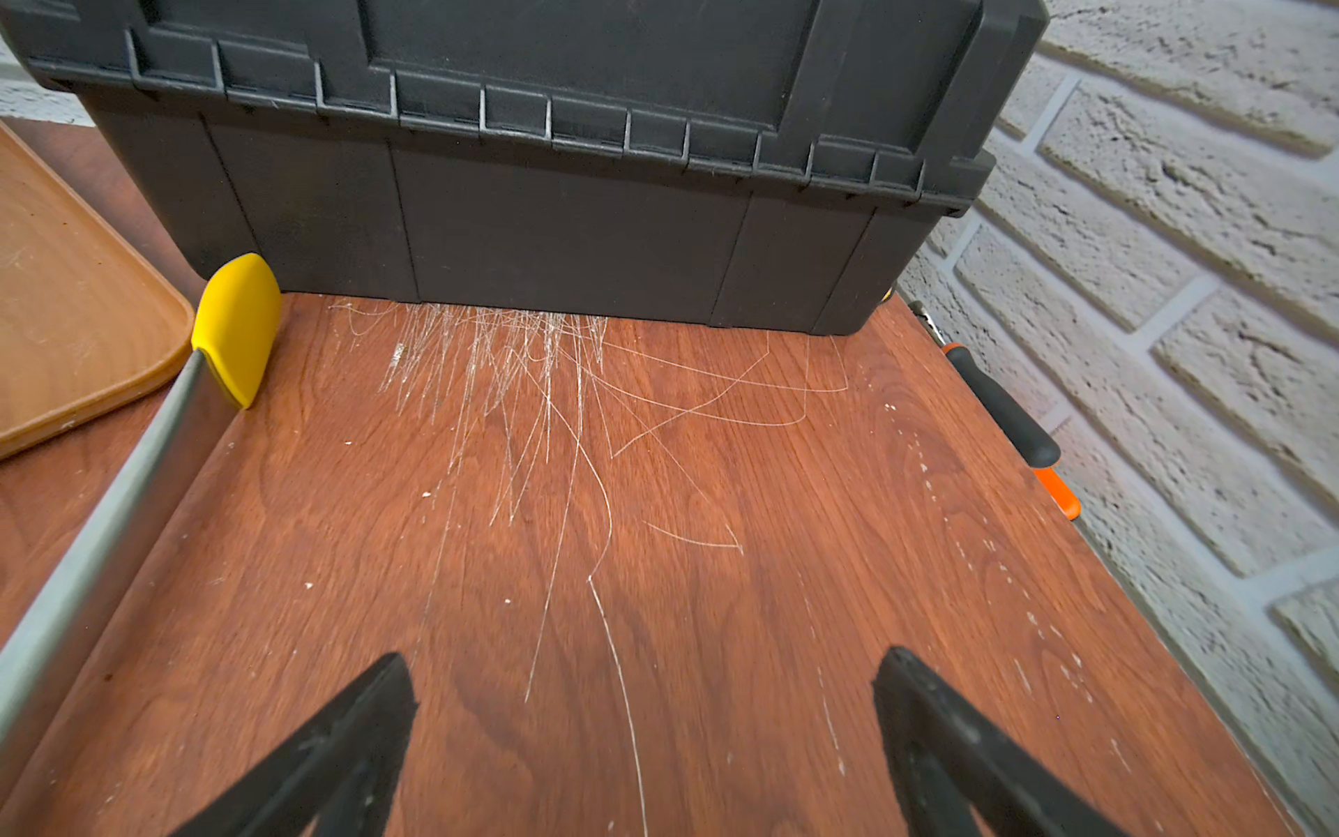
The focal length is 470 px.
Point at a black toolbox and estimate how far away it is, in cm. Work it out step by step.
Position in the image: (694, 161)
Edges: (127, 167), (992, 167)
Size in the image = 992 - 127 = 865 px
Actual size: about 38.3 cm
Distance = focal length * actual size / size in the image = 470 * 38.3 / 865 = 20.8 cm
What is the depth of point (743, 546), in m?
0.20
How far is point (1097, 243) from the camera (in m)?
0.30
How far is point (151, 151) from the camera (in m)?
0.19
